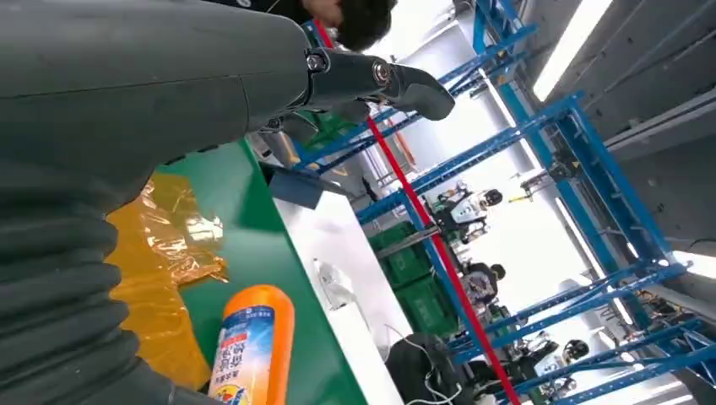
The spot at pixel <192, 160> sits 0.573 metres from the camera.
